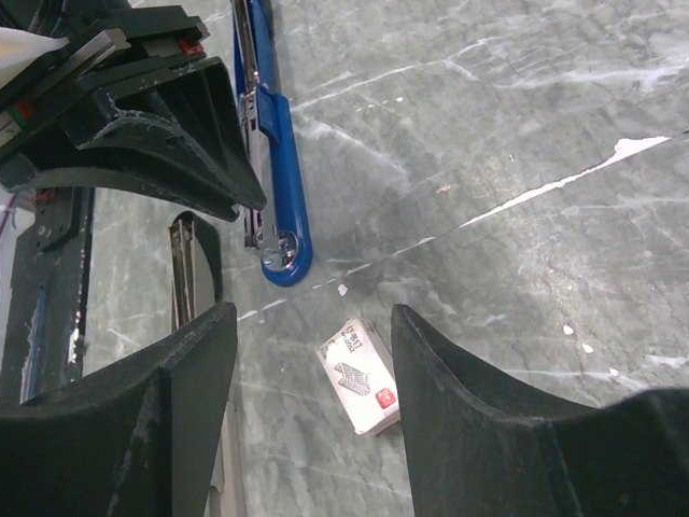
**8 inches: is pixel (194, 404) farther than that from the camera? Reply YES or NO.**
NO

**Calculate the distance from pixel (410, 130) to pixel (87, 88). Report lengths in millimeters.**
Roughly 190 millimeters.

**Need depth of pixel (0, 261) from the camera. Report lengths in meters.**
Maybe 0.527 meters.

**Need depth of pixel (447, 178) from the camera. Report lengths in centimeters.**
26.6 centimeters or so.

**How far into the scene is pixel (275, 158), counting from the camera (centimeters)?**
Close to 32.5 centimeters.

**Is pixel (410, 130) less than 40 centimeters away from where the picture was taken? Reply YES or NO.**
YES

